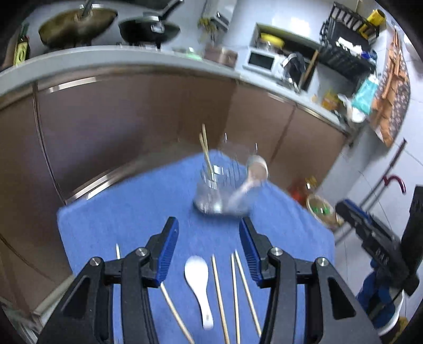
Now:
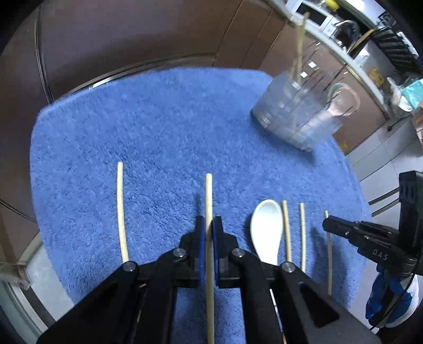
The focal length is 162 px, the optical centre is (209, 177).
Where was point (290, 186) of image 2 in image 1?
[222, 246]
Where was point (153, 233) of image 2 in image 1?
hidden
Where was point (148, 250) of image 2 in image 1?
hidden
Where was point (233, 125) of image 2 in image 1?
[179, 213]
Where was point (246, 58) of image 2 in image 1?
[209, 129]
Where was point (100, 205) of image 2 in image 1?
hidden
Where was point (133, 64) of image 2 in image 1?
[115, 164]
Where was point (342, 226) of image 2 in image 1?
moved
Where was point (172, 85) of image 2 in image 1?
[139, 190]
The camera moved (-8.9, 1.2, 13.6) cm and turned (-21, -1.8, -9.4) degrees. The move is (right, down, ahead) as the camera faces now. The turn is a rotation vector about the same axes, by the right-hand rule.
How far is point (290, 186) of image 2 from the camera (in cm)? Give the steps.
Match in image 1: (222, 246)
Lens distortion: too large to triangulate
Depth ≈ 20.0 cm
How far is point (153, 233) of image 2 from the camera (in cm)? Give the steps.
Match in image 1: hidden, so can't triangulate
Depth ≈ 11.9 cm
